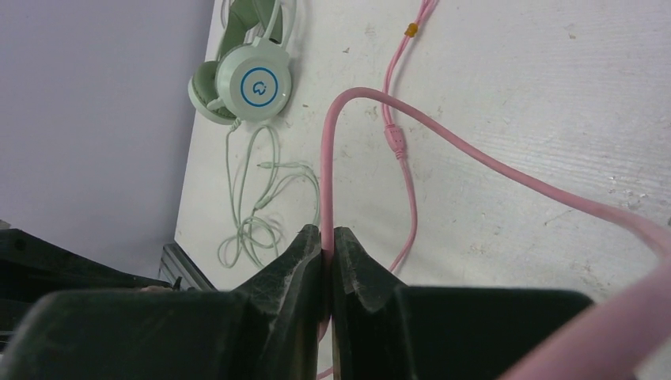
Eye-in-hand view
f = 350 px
<question>Should someone behind the camera, looking the same way, grab the ear cup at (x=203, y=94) with their left or right hand to avoid reaching across their body?</question>
<answer>left</answer>
<question>Is it false that the ear cup sits left of the photo's centre?</question>
<answer>no</answer>
